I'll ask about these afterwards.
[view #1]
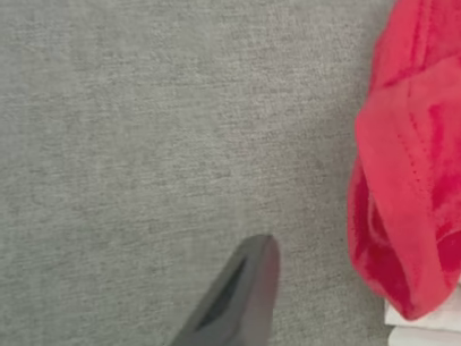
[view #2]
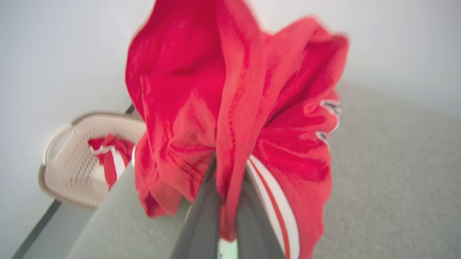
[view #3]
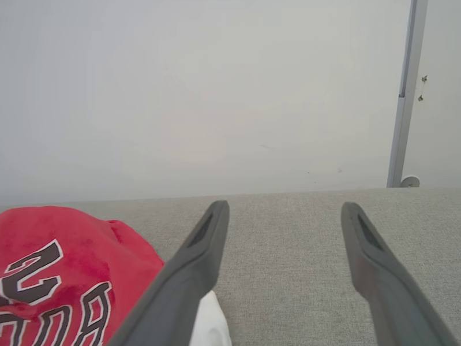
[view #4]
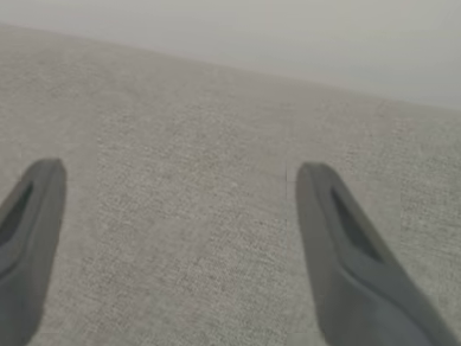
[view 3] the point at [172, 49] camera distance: 0.496 m
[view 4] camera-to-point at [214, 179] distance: 0.281 m
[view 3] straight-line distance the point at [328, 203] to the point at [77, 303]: 0.289 m
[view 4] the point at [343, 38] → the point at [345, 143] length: 0.212 m
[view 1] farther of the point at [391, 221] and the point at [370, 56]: The point at [370, 56]
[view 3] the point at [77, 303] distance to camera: 0.268 m
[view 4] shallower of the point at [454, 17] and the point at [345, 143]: The point at [345, 143]
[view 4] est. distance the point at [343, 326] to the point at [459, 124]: 0.272 m
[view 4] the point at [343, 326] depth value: 0.090 m
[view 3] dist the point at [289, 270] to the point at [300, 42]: 0.369 m
